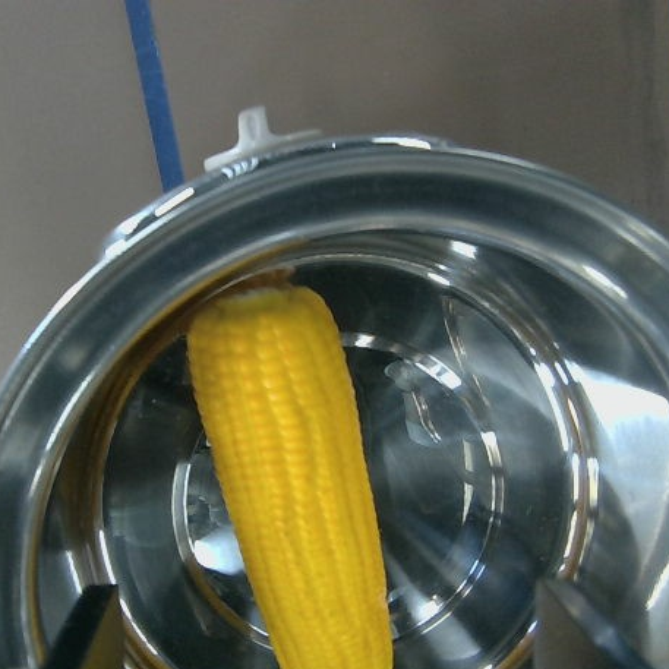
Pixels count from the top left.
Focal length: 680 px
1. Hey, is the hand aimed at the corn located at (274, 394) to within about 2 centimetres? Return a boolean.
false
2. how far forward along the gripper's pointing direction is the corn relative to the finger tips
(Unit: cm)
5.4
